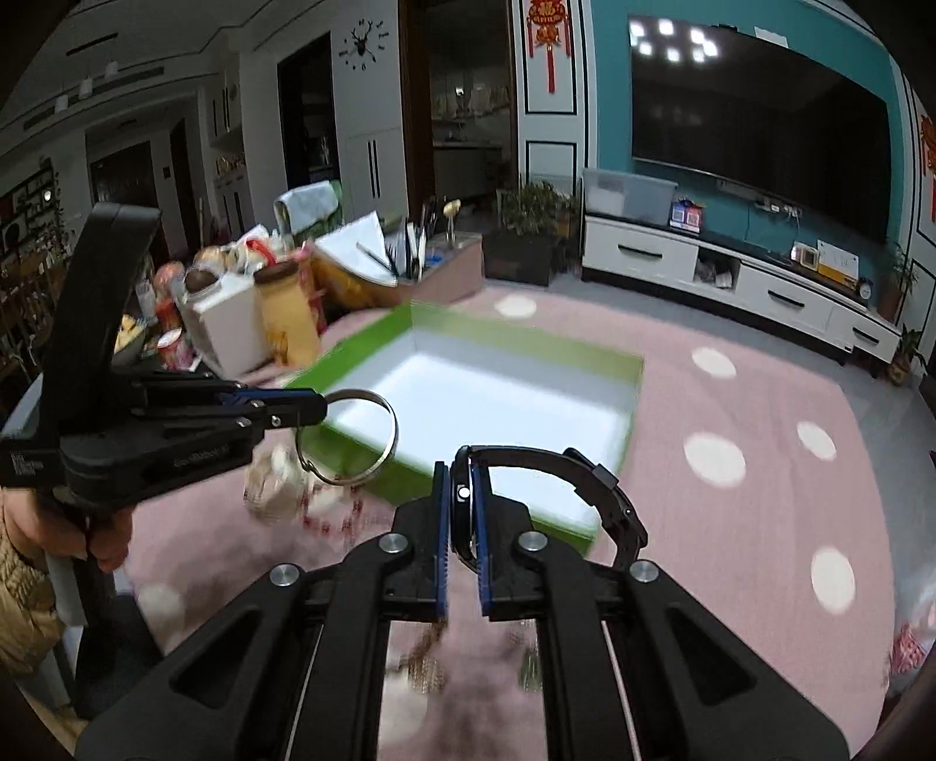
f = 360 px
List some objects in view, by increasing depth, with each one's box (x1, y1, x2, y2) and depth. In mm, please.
green and white box: [290, 303, 643, 552], 416 mm
yellow jar: [253, 260, 321, 368], 435 mm
white paper: [315, 212, 398, 286], 576 mm
clear plastic storage bin: [583, 168, 677, 225], 1478 mm
green potted plant: [484, 181, 563, 286], 1766 mm
green potted plant: [553, 194, 581, 272], 1947 mm

